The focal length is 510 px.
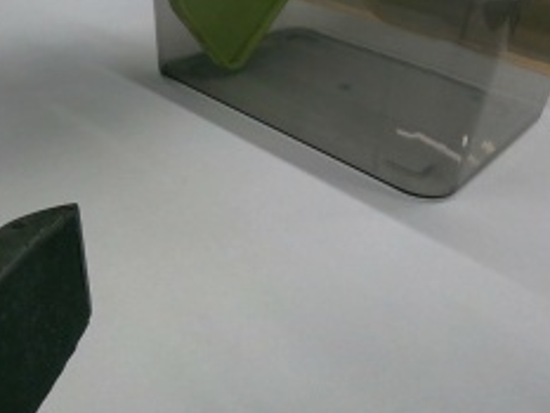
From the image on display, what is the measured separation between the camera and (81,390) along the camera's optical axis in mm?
163

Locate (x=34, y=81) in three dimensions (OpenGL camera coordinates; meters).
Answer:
(-0.160, 0.083, -0.338)

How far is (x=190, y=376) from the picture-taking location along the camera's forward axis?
0.170 meters

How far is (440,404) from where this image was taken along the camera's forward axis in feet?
0.547

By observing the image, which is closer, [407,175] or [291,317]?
[291,317]

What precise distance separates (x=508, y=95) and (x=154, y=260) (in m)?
0.190

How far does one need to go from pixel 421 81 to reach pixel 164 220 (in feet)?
0.429

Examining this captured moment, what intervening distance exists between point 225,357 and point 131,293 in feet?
0.153

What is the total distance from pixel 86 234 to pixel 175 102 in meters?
0.131

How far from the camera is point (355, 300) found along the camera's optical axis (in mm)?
200

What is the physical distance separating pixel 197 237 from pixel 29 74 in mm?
206

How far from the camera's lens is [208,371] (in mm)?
171

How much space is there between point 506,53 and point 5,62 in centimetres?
32.4

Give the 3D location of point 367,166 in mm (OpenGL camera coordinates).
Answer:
(48, 21, -265)

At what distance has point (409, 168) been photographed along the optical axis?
250mm

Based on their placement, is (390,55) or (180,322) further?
(390,55)

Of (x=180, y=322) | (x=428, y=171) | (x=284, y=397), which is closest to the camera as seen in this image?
(x=284, y=397)

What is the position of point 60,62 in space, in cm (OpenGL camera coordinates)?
(-15.4, 10.3, -36.5)

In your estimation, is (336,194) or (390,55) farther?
(336,194)

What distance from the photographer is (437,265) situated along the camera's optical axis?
8.64 inches

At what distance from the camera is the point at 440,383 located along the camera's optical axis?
0.568 feet

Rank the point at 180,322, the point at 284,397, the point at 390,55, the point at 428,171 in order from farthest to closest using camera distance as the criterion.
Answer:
the point at 428,171 > the point at 390,55 > the point at 180,322 > the point at 284,397

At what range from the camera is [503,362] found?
7.12 inches
